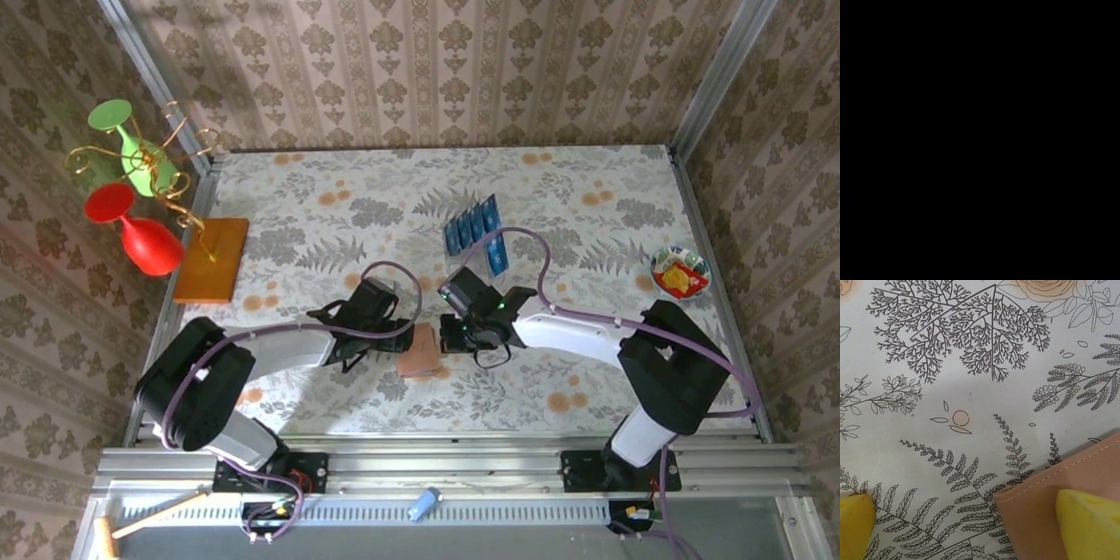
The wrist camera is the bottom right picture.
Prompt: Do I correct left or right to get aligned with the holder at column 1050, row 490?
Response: I'm going with right.

